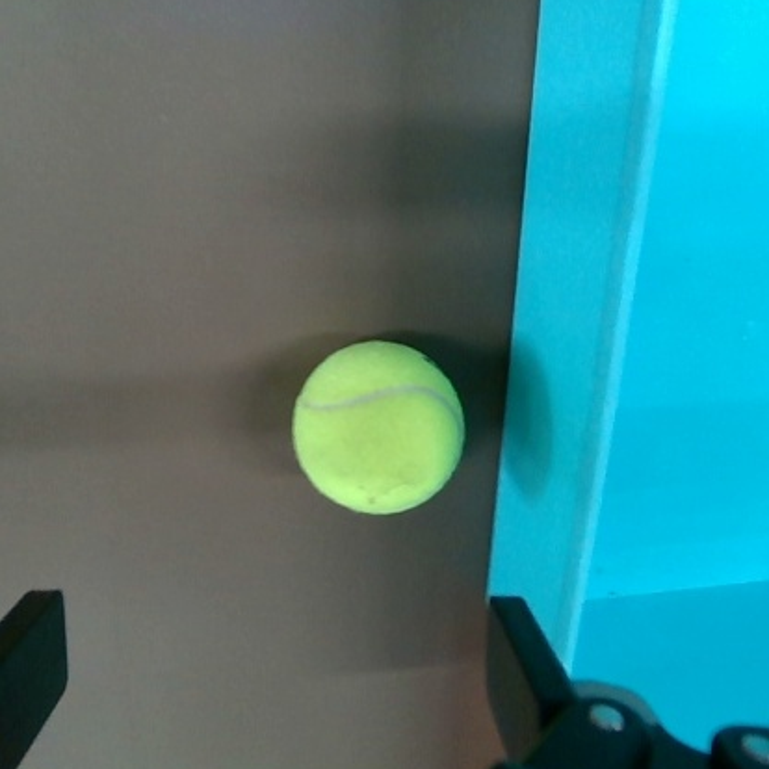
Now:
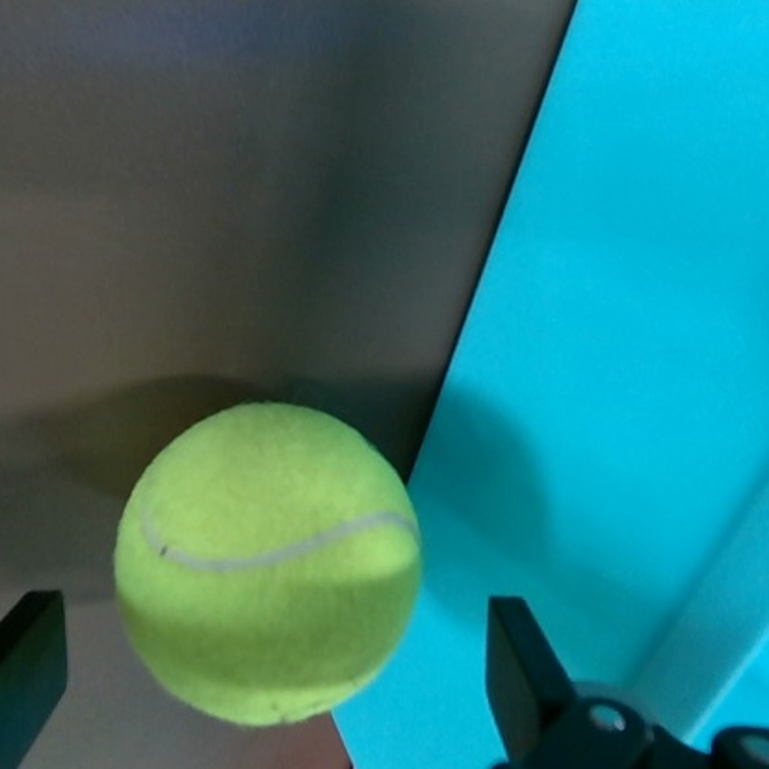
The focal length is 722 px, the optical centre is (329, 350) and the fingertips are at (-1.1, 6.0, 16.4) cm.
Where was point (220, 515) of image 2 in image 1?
[329, 383]
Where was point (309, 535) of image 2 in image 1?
[371, 391]
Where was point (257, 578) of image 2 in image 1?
[344, 412]
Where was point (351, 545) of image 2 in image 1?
[394, 398]
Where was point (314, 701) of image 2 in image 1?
[383, 485]
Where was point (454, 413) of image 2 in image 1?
[515, 363]
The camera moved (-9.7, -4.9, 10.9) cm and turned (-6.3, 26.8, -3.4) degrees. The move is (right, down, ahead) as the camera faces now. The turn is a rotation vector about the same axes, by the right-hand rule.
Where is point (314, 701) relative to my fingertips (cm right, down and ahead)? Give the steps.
In image 1: (383, 485)
Lens distortion: small
Corrected for the turn = (383, 485) rotated by (6.3, -26.8, 3.4) degrees = (25, 403)
Parallax in y = 403 - 701 = -298 px
Pixels from centre = 403 - 350 = 53 px
Depth = (focal length * move down - pixels from centre * move ahead) / parallax = (722 * (-4.9) - 53 * 10.9) / (-298) = (-3537.8 - 577.7) / (-298) = -4115.5 / (-298) = 13.8 cm
Right of the camera = (x - centre x) * depth / focal length = (314 - 329) * 13.8 / 722 = -0.3 cm
Down from the camera = (y - centre y) * depth / focal length = (701 - 350) * 13.8 / 722 = 6.7 cm
Offset = (right, down, depth) - fingertips = (-0.3, 6.7, 13.8) - (-1.1, 6.0, 16.4) = (0.8, 0.7, -2.6) cm
Is that point where the fingertips would close? maybe
